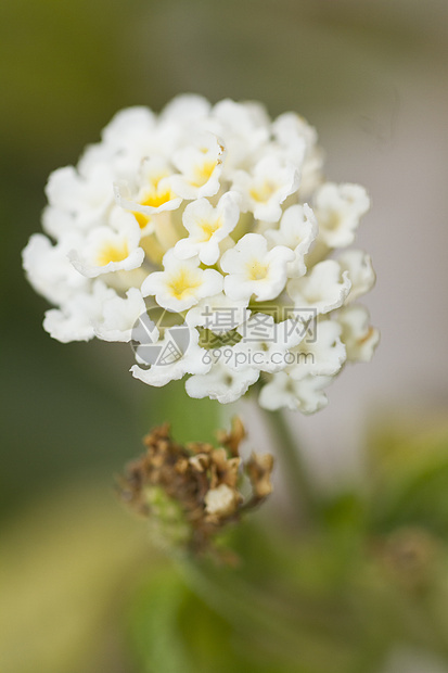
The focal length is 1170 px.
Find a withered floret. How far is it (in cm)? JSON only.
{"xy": [194, 485], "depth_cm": 10.2}
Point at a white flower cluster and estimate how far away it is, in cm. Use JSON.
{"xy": [212, 249], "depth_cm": 9.6}
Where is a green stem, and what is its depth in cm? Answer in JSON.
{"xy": [293, 468], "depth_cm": 12.2}
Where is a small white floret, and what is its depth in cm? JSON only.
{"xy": [181, 283], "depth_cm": 9.8}
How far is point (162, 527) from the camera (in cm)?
10.5
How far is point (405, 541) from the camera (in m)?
0.134
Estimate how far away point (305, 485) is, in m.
0.127
